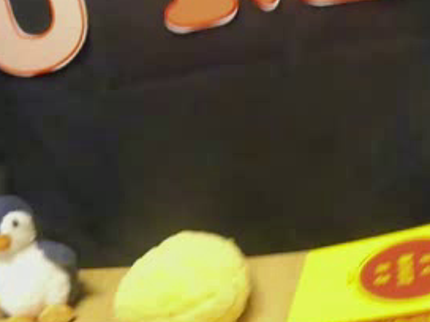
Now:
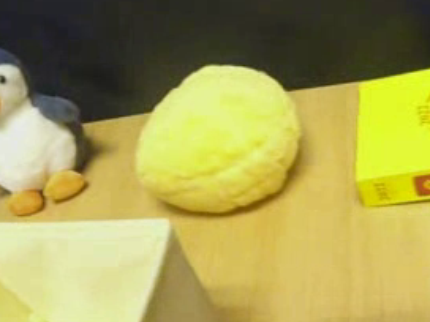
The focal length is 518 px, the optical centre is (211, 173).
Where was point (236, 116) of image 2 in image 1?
[196, 270]
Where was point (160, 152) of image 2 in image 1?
[133, 294]
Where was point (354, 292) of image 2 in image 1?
out of view
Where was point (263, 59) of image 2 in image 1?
[229, 230]
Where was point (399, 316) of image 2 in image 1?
out of view
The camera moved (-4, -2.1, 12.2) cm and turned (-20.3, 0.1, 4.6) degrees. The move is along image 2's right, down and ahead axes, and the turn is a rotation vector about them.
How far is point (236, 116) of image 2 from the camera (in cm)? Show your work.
In image 1: (196, 270)
Lens distortion: too large to triangulate
Depth by eye ≈ 46.4 cm
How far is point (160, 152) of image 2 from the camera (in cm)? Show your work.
In image 1: (133, 294)
Lens distortion: too large to triangulate
Depth by eye ≈ 47.8 cm
